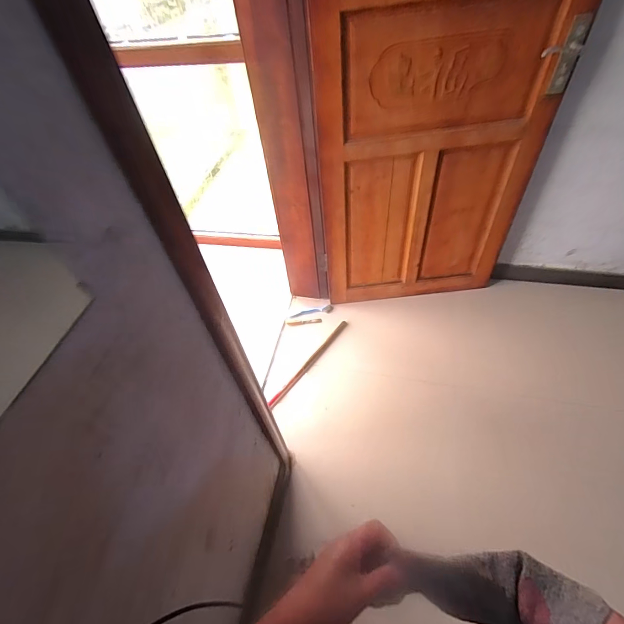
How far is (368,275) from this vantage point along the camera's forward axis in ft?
5.506

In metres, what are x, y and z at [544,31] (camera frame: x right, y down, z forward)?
(0.649, -0.783, 0.995)

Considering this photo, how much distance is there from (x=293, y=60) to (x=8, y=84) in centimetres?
93.5

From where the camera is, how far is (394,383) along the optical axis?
1.526 meters

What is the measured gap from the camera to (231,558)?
0.858m

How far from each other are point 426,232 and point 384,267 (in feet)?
0.827

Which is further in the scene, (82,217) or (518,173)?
(518,173)

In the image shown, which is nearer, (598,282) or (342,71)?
(342,71)

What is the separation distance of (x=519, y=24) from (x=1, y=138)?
1273 mm

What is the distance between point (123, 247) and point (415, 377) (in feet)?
4.505

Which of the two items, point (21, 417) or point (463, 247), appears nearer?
point (21, 417)

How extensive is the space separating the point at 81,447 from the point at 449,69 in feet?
4.226

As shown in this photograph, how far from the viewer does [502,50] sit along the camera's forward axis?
103.5 centimetres

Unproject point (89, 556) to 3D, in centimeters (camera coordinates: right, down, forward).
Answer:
(-26.0, 28.6, 41.7)

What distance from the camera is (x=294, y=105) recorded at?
3.689 ft

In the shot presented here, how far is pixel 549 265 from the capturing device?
176.2cm

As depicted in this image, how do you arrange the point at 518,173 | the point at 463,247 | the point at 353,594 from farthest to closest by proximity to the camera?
the point at 463,247, the point at 518,173, the point at 353,594

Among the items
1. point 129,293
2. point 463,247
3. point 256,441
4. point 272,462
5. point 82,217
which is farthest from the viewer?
point 463,247

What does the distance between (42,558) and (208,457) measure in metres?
0.344

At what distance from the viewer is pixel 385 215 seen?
1433 millimetres

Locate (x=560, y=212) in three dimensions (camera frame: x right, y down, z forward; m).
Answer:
(1.089, -0.437, 1.562)

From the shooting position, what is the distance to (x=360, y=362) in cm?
160.4

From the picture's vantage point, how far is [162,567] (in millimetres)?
573
